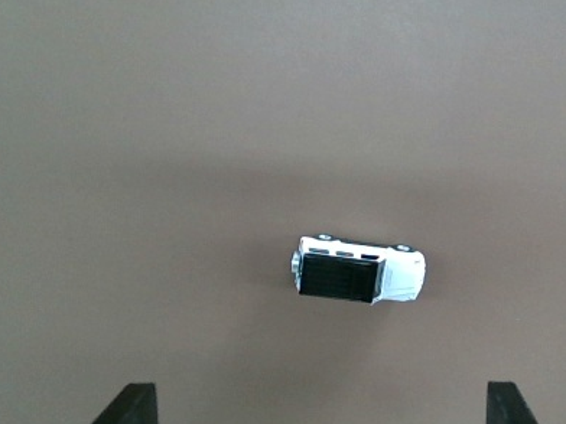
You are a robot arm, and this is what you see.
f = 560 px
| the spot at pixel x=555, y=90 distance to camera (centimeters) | 50.9 |
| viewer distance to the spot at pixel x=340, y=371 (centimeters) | 59.9 |
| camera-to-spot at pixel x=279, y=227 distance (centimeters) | 56.8 |
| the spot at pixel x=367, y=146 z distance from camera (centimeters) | 54.0 |
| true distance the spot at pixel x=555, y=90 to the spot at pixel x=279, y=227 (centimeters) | 30.3 |
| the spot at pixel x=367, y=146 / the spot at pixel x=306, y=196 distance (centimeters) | 7.8 |
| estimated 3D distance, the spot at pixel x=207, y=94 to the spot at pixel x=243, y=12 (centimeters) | 8.5 |
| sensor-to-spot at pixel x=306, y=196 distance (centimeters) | 55.8 |
